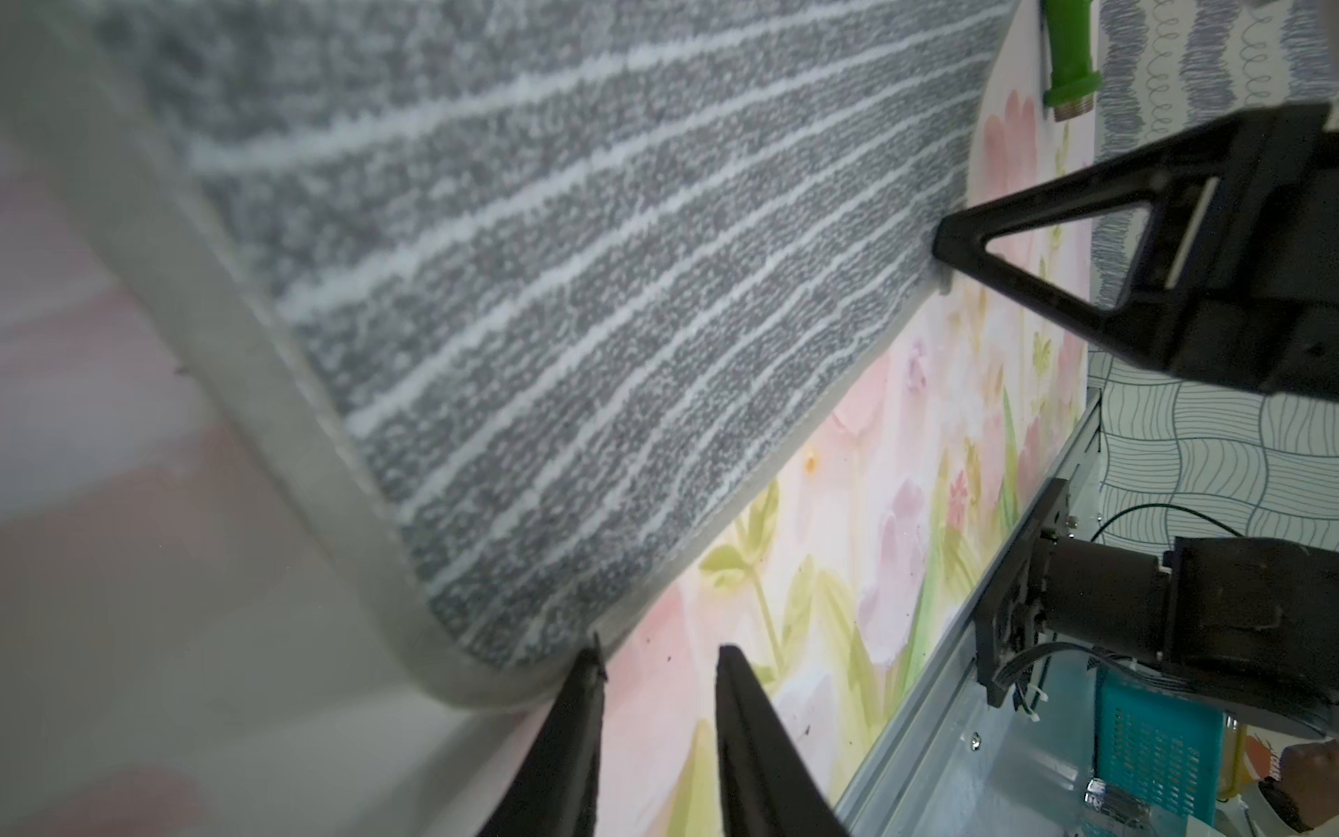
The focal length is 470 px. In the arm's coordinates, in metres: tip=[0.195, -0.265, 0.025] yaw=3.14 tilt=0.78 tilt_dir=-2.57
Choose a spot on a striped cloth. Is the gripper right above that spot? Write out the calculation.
Striped cloth: at (579, 224)
Where the gripper would land: (615, 638)
Offset right in the image ≈ -0.021 m
Offset up in the image ≈ 0.078 m
Image right, in the arm's axes = (cos(yaw), sin(yaw)) = (cos(3.14), sin(3.14)) = (-1.000, 0.002)
Image up, in the arm's axes = (-sin(yaw), cos(yaw)) = (-0.002, -1.000)
Move = offset right × image right + offset up × image up = -0.021 × (-1.000, 0.002) + 0.078 × (-0.002, -1.000) = (0.021, -0.078) m
Target = tip + move = (0.195, -0.265) + (0.021, -0.078) = (0.216, -0.343) m
Distance to move = √(0.021² + (-0.078)²) = 0.081 m
Lined up (within 0.02 m)? 0.081 ≥ 0.02, so no
